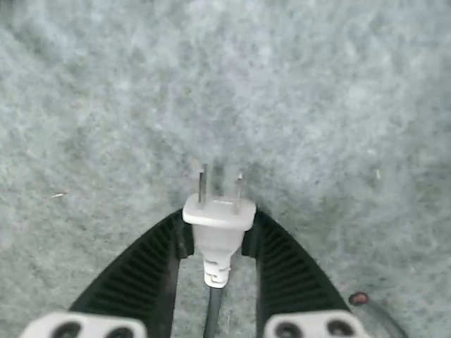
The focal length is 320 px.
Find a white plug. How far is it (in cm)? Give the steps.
Location: (220, 218)
Endpoints: (182, 211), (242, 237)
Span in the image = √((242 - 182)² + (237 - 211)²) = 65 px
Actual span ≈ 2.3 cm
Distance = focal length × actual span / span in the image = 320 × 2.3 / 65 = 11.3 cm
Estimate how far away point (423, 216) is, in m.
0.109
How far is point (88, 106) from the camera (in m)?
0.103
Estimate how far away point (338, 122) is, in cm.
9.7
